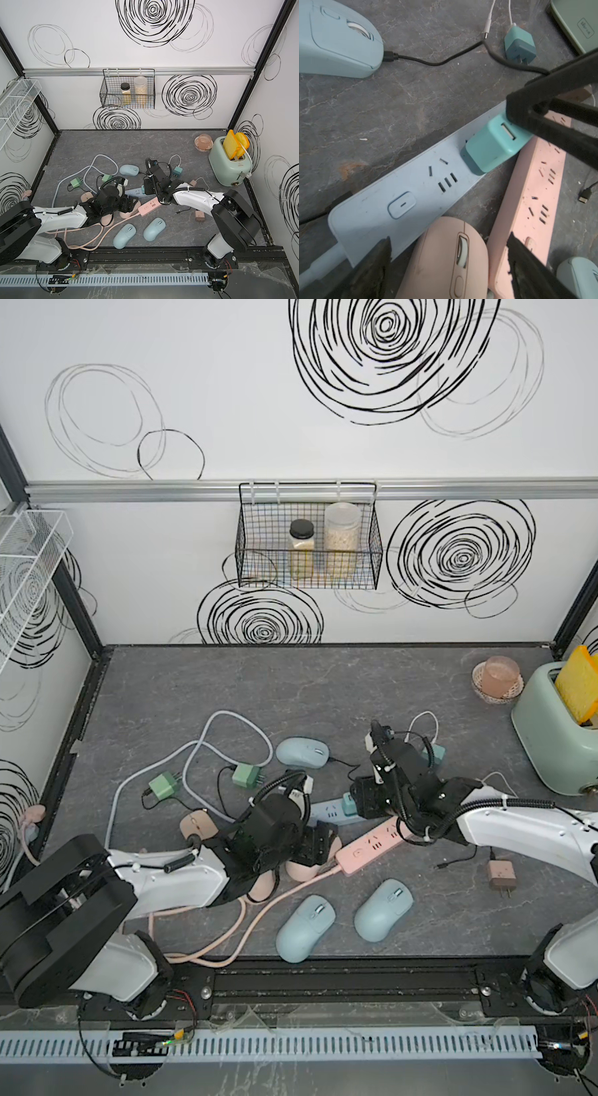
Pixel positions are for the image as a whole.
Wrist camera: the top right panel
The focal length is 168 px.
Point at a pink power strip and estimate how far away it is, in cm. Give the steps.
Pixel: (536, 202)
Endpoints: (497, 214), (553, 224)
Span in the image = sqrt((553 - 497)**2 + (224 - 214)**2) = 57 px
Physical span ~ 5.3 cm
Depth = focal length * physical span / span in the image = 168 * 5.3 / 57 = 15.6 cm
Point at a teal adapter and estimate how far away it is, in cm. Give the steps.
Pixel: (492, 145)
Endpoints: (483, 127), (510, 157)
Span in the image = sqrt((510 - 483)**2 + (157 - 127)**2) = 40 px
Physical span ~ 2.4 cm
Depth = focal length * physical span / span in the image = 168 * 2.4 / 40 = 10.1 cm
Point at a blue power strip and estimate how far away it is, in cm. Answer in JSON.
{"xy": [375, 206], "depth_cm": 10.6}
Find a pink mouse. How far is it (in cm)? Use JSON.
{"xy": [444, 266], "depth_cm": 10.9}
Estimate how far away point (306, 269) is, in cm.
9.9
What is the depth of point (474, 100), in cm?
21.0
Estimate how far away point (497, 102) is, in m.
0.227
